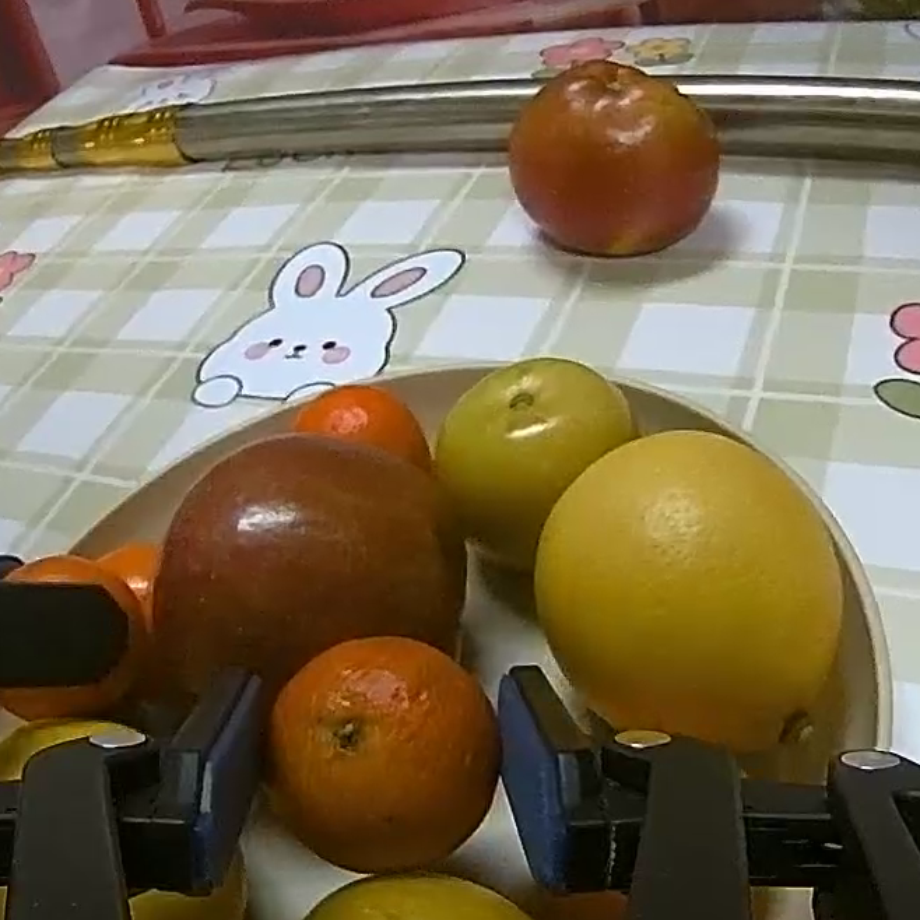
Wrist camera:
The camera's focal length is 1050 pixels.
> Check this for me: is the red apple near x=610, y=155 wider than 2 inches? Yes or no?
yes
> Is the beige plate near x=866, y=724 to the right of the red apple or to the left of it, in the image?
right
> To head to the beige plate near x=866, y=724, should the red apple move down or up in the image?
down
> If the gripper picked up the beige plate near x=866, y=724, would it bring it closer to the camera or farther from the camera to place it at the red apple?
farther
